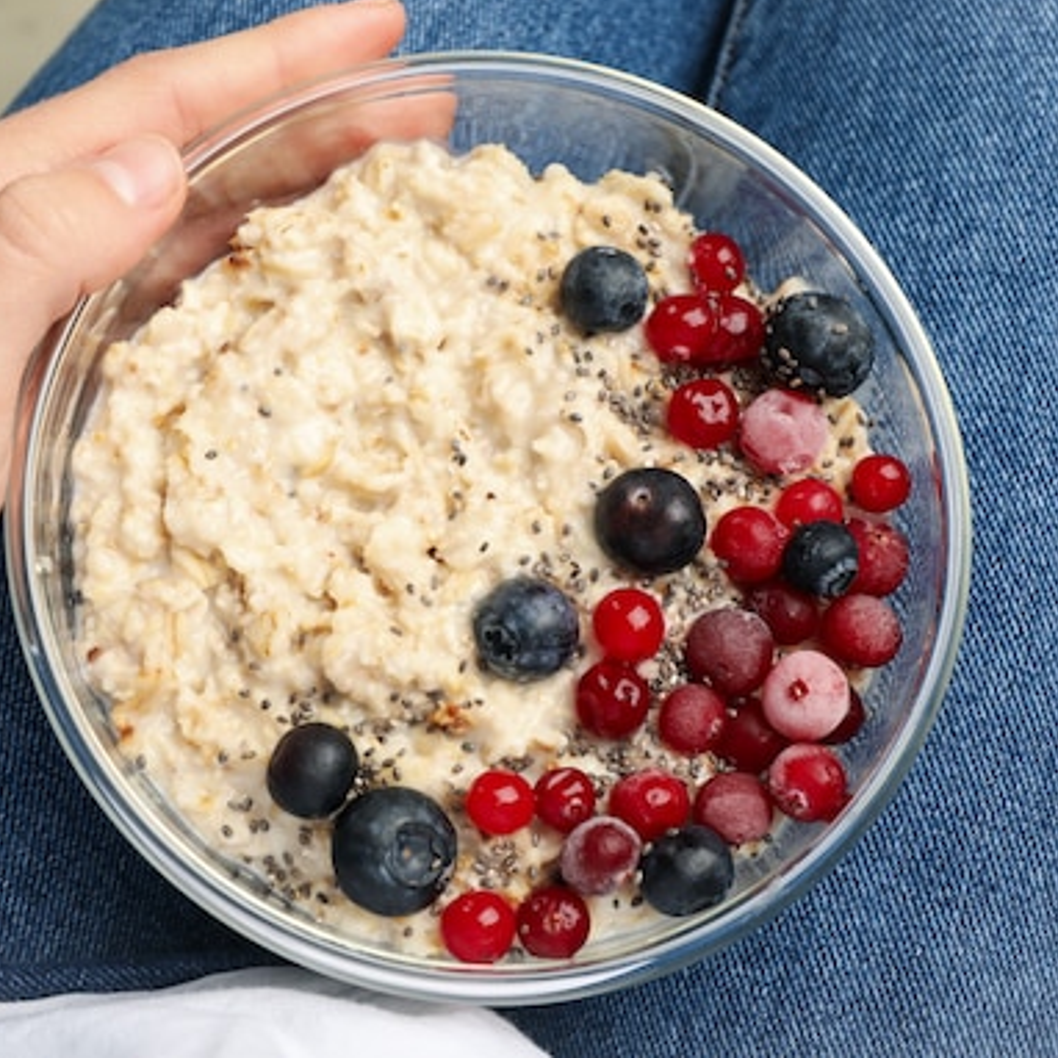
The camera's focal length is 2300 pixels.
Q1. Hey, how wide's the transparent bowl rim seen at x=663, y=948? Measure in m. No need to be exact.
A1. Around 0.15 metres.

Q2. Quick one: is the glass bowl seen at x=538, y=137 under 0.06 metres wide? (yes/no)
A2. No.

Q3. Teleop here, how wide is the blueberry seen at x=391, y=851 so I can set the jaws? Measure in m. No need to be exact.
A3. Around 0.02 metres.

